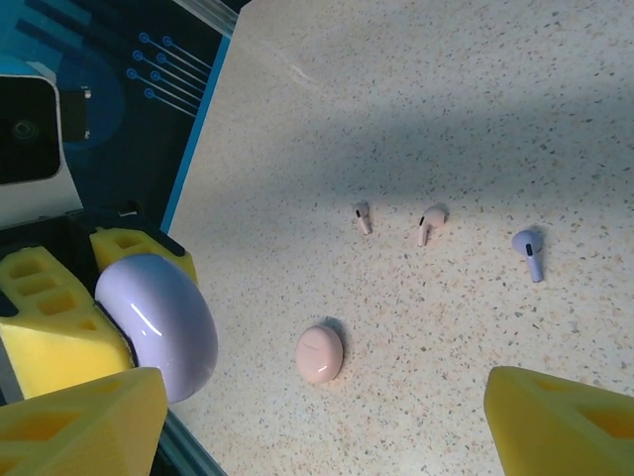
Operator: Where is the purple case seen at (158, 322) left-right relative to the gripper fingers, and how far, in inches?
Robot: Just about 1.8 inches to the left.
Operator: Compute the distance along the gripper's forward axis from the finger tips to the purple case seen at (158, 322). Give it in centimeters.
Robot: Close to 1.9 centimeters.
